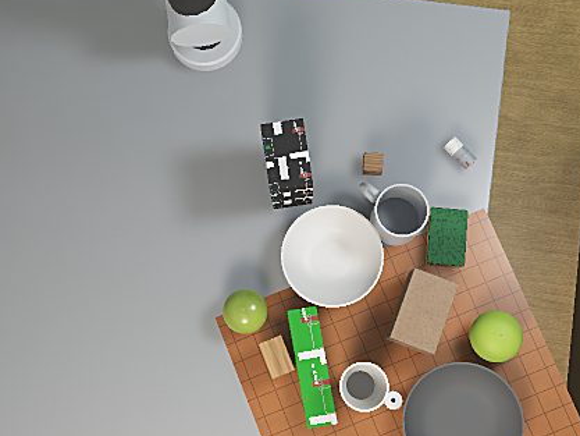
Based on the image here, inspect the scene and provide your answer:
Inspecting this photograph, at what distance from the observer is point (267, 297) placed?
4.770ft

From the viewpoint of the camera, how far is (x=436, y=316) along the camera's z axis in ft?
4.445

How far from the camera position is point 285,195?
1372 millimetres

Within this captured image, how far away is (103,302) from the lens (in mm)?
1457

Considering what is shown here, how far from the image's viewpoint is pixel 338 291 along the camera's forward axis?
1.440 m

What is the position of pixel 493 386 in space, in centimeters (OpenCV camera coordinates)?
(31.1, 25.8, 140.4)

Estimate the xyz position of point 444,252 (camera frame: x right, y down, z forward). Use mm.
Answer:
(243, 55, 1436)

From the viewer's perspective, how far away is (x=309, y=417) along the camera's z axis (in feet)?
4.560

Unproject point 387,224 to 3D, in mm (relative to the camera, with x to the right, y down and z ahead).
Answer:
(157, 11, 1465)

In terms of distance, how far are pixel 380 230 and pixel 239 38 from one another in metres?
0.398

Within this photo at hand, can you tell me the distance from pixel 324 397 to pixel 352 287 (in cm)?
17.7

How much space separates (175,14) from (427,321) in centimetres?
59.2

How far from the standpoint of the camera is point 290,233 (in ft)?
4.674

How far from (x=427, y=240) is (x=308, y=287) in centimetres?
20.6

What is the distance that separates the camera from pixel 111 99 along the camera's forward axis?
1.511 metres

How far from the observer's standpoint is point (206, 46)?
147.1cm

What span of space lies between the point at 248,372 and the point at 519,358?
42.6 centimetres
